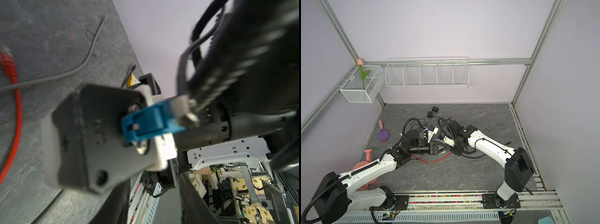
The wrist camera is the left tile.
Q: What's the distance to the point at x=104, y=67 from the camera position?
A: 0.389 meters
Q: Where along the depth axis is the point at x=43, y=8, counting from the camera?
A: 0.278 meters
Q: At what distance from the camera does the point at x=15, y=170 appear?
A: 0.183 meters
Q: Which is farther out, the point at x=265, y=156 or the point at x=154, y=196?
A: the point at x=154, y=196
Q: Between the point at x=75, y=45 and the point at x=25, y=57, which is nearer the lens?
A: the point at x=25, y=57
